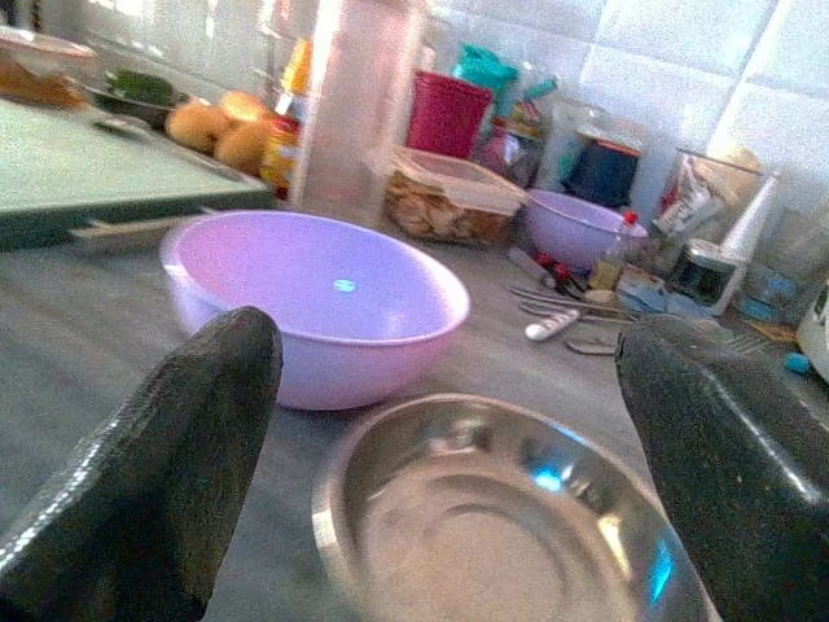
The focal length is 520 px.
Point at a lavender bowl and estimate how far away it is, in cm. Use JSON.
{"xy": [367, 310], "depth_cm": 31.5}
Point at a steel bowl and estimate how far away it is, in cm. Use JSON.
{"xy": [464, 508], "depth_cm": 20.5}
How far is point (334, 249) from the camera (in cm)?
31.3
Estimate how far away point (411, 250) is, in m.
0.30
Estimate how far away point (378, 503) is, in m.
0.19
